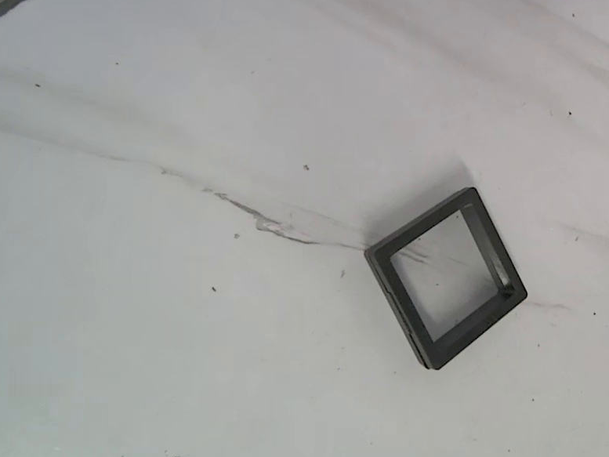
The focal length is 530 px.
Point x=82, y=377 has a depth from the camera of 10.4 inches.
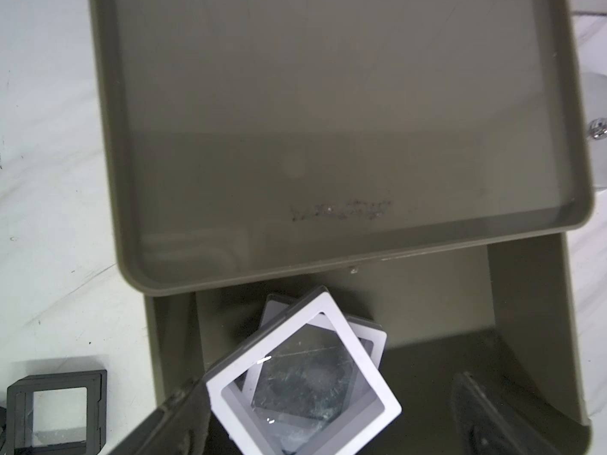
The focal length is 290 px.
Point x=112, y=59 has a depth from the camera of 4.0 inches.
